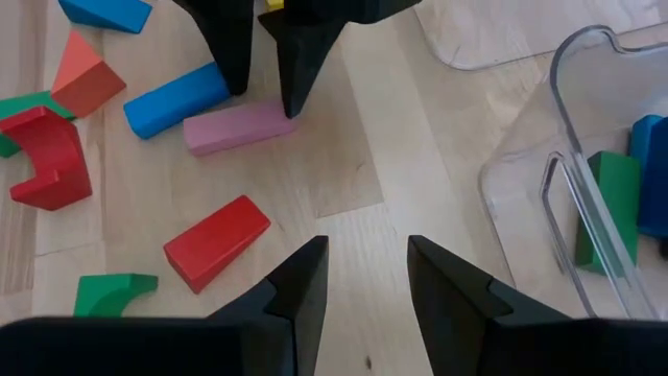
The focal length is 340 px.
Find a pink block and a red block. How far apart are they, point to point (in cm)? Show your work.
Pink block: at (237, 125), depth ≈ 23.6 cm
Red block: at (205, 249), depth ≈ 20.4 cm
Difference in the image plane ≈ 8.1 cm
Depth difference = 23.6 - 20.4 = 3.2 cm
Distance = √(difference in the image plane² + depth difference²) = √(8.1² + 3.2²) = 8.7 cm
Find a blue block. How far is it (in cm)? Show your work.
Location: (195, 92)
Edge pixels: (129, 125), (222, 78)
Size in pixels = √((222 - 129)² + (125 - 78)²) = 104 px
Physical size ≈ 7.2 cm
Depth = focal length × physical size / size in pixels = 340 × 7.2 / 104 = 23.5 cm
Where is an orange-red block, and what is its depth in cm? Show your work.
Location: (87, 85)
Edge pixels: (54, 99), (99, 57)
Size in pixels = √((99 - 54)² + (99 - 57)²) = 62 px
Physical size ≈ 4.1 cm
Depth = focal length × physical size / size in pixels = 340 × 4.1 / 62 = 22.5 cm
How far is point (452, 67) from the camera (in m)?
0.256
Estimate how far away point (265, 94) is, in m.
0.253
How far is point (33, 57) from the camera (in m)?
0.271
